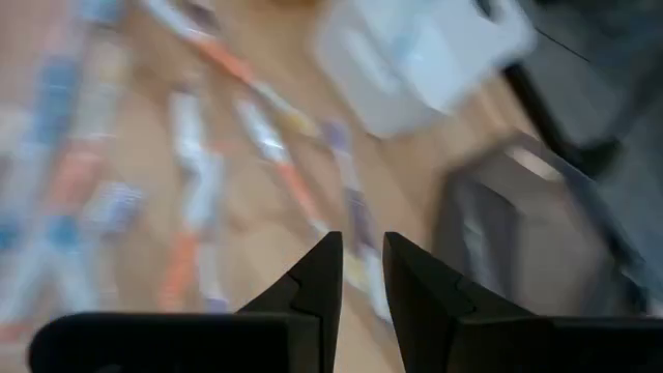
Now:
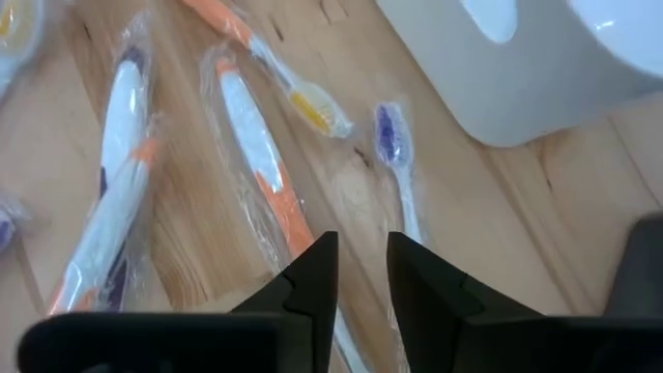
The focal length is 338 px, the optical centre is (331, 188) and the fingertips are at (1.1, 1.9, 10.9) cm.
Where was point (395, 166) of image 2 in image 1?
[341, 150]
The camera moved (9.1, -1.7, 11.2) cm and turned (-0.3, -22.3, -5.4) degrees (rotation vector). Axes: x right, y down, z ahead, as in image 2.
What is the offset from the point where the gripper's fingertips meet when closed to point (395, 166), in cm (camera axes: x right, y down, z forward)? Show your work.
Same point in image 1: (341, 150)
Lens distortion: small
Corrected for the turn = (341, 150) rotated by (0.3, 22.3, 5.4) degrees = (485, 152)
Shift in x = 485 - 395 = 90 px
Pixels from centre = 485 - 331 = 154 px
Depth = (focal length × move right - pixels from centre × move ahead) / shift = (338 × 9.1 - 154 × 11.2) / 90 = (3075.8 - 1724.8) / 90 = 1351 / 90 = 15.0 cm
Right of the camera = (x - centre x) × depth / focal length = (395 - 331) × 15.0 / 338 = 2.8 cm
Down from the camera = (y - centre y) × depth / focal length = (166 - 188) × 15.0 / 338 = -1.0 cm
From the fingertips = (right, down, depth) - fingertips = (2.8, -1.0, 15.0) - (1.1, 1.9, 10.9) = (1.7, -2.9, 4.1) cm
Between the fingers? no
